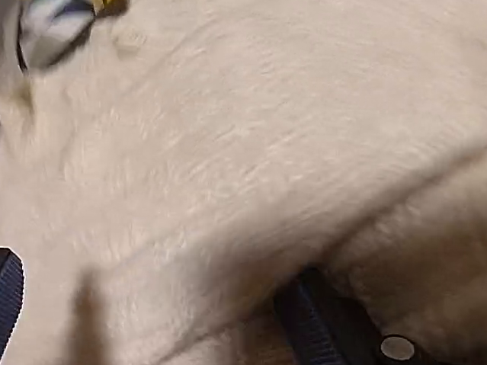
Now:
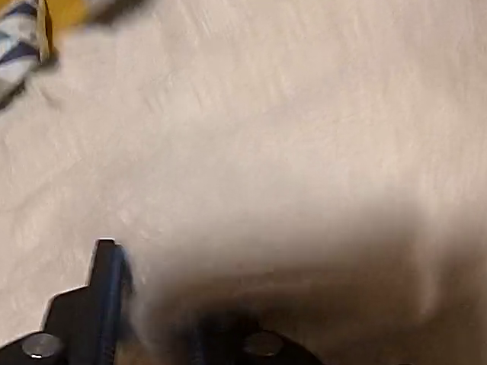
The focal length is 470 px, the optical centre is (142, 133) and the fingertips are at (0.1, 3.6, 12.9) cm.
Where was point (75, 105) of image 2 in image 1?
[148, 53]
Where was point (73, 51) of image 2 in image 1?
out of view
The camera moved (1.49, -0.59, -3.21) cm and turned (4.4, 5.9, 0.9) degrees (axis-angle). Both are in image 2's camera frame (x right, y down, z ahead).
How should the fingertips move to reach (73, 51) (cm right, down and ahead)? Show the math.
Match in image 1: out of view, so can't triangulate
Depth by eye ≈ 27.4 cm
Right of the camera = (x − centre x) × depth / focal length = (73 − 142) × 27.4 / 470 = -4.0 cm
Down from the camera = (y − centre y) × depth / focal length = (51 − 133) × 27.4 / 470 = -4.8 cm
From the fingertips = (right, down, depth) − fingertips = (-4.0, -4.8, 27.4) − (0.1, 3.6, 12.9) = (-4.1, -8.4, 14.5) cm
Would closing now pinch that exact spot? no
